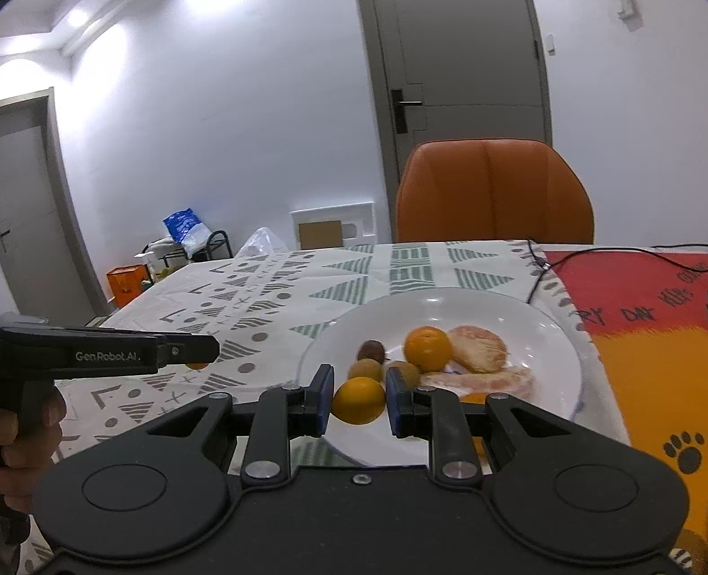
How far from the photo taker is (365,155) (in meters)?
1.619

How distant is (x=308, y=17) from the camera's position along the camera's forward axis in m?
1.313

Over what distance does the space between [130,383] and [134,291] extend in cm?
233.5

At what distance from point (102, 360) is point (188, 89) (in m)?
2.092

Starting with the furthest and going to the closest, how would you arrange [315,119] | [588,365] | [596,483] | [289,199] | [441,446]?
1. [289,199]
2. [315,119]
3. [588,365]
4. [441,446]
5. [596,483]

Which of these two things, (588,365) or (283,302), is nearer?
(588,365)

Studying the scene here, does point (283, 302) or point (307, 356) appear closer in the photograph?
point (307, 356)

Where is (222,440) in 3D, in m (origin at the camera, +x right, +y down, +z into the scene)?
(-0.034, 0.039, 0.075)

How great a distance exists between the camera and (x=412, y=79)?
1396mm

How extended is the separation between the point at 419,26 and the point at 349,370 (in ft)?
5.589

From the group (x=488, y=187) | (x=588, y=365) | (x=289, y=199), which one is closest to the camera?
(x=588, y=365)

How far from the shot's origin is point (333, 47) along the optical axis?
1379mm

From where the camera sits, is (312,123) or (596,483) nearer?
(596,483)

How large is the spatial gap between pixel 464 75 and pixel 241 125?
1.206m

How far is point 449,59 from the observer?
130.9cm

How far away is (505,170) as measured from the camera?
0.708 meters

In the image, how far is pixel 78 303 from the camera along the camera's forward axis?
2.120 m

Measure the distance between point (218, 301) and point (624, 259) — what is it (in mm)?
619

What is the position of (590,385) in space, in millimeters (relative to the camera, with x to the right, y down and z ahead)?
(180, 75, 202)

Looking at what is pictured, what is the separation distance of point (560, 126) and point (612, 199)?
557 millimetres

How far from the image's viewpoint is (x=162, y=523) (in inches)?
1.44

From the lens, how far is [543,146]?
68.0 centimetres

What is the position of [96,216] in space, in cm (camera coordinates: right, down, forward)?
(-212.7, -58.9, 212.2)
